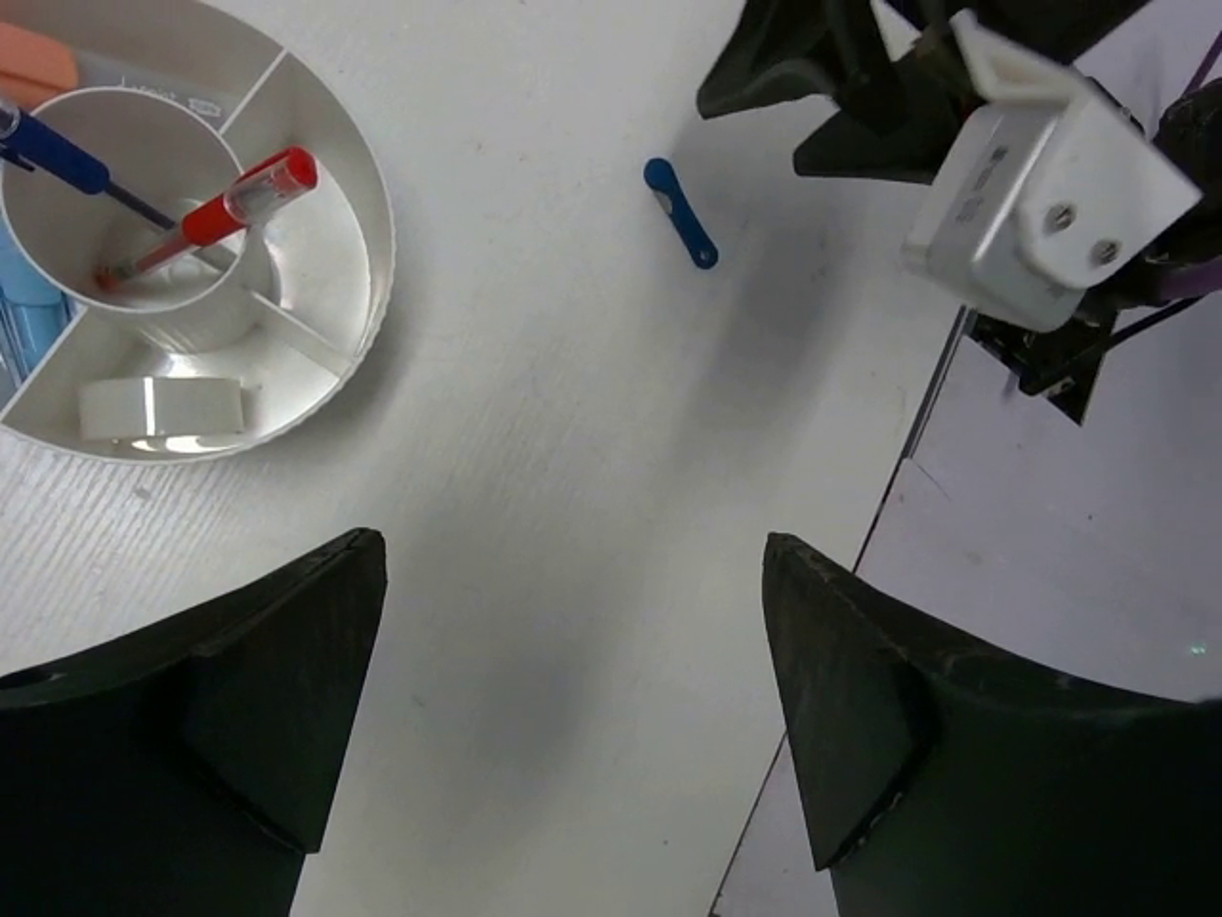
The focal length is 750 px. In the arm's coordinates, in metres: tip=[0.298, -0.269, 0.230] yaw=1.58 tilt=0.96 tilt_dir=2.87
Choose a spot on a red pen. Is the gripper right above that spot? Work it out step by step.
Red pen: at (287, 176)
Going straight down, the gripper lands at: (418, 509)
Offset right in the picture ≈ -0.054 m
Offset up in the picture ≈ 0.089 m
Picture right, in the arm's axes = (cos(yaw), sin(yaw)) = (cos(1.58), sin(1.58)) = (-0.009, 1.000)
Picture up, in the arm's axes = (-sin(yaw), cos(yaw)) = (-1.000, -0.009)
Move = offset right × picture right + offset up × picture up = -0.054 × (-0.009, 1.000) + 0.089 × (-1.000, -0.009) = (-0.089, -0.055) m
Target = tip + move = (0.298, -0.269) + (-0.089, -0.055) = (0.209, -0.324) m
Length of the move = √((-0.089)² + (-0.055)²) = 0.105 m
Lined up (within 0.02 m)? 0.105 ≥ 0.02, so no
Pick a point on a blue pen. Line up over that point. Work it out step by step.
Blue pen: at (31, 144)
Going straight down, the gripper lands at: (418, 509)
Offset right in the picture ≈ -0.115 m
Offset up in the picture ≈ 0.099 m
Picture right, in the arm's axes = (cos(yaw), sin(yaw)) = (cos(1.58), sin(1.58)) = (-0.009, 1.000)
Picture up, in the arm's axes = (-sin(yaw), cos(yaw)) = (-1.000, -0.009)
Move = offset right × picture right + offset up × picture up = -0.115 × (-0.009, 1.000) + 0.099 × (-1.000, -0.009) = (-0.098, -0.116) m
Target = tip + move = (0.298, -0.269) + (-0.098, -0.116) = (0.200, -0.385) m
Length of the move = √((-0.098)² + (-0.116)²) = 0.152 m
Lined up before moving (within 0.02 m)? 0.152 ≥ 0.02, so no
